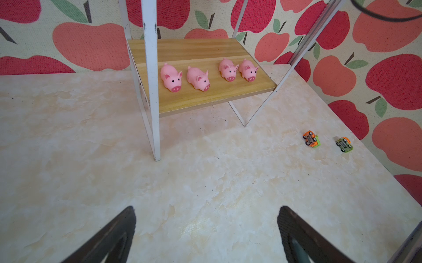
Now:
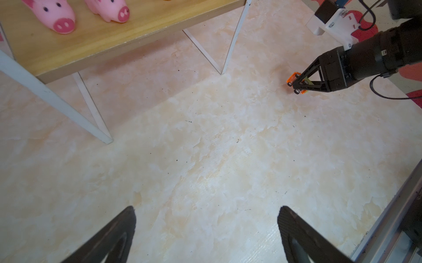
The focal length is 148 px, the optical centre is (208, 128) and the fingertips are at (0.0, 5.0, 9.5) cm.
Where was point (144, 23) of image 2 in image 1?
[215, 93]
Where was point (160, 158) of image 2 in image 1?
[192, 181]
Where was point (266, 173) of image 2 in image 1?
[274, 215]
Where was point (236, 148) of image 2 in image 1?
[252, 188]
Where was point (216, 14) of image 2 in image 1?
[256, 93]
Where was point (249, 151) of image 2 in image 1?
[262, 193]
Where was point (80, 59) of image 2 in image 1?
[181, 108]
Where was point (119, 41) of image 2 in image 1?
[202, 102]
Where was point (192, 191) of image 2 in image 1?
[214, 215]
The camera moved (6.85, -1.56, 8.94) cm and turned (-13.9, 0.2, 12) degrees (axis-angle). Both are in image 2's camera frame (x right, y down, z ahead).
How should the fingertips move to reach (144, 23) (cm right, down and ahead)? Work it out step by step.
Match in image 1: (215, 93)
Lens distortion: small
Corrected for the turn = (215, 93) rotated by (13.9, -0.2, -12) degrees = (203, 51)
Shift in x = 203 - 144 = 59 px
Pixels from centre = 203 - 208 = -5 px
Depth = (focal length * move right - pixels from centre * move ahead) / shift = (148 * 6.85 - (-5) * 8.94) / 59 = (1013.8 - (-44.7)) / 59 = 1058.5 / 59 = 17.9 cm
Right of the camera ≈ -7.7 cm
Down from the camera ≈ -12.0 cm
Offset = (right, down, depth) - fingertips = (-7.7, -12.0, 17.9) - (0.0, 5.0, 9.5) = (-7.7, -17.0, 8.4) cm
Between the fingers? no
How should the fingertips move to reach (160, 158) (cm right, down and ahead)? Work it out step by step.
Match in image 1: (192, 181)
Lens distortion: small
Corrected for the turn = (192, 181) rotated by (13.9, -0.2, -12) degrees = (200, 145)
Shift in x = 200 - 160 = 40 px
Pixels from centre = 200 - 208 = -8 px
Depth = (focal length * move right - pixels from centre * move ahead) / shift = (148 * 6.85 - (-8) * 8.94) / 40 = (1013.8 - (-71.52)) / 40 = 1085.32 / 40 = 27.1 cm
Right of the camera ≈ -8.8 cm
Down from the camera ≈ 5.0 cm
Offset = (right, down, depth) - fingertips = (-8.8, 5.0, 27.1) - (0.0, 5.0, 9.5) = (-8.8, 0.0, 17.6) cm
Between the fingers? no
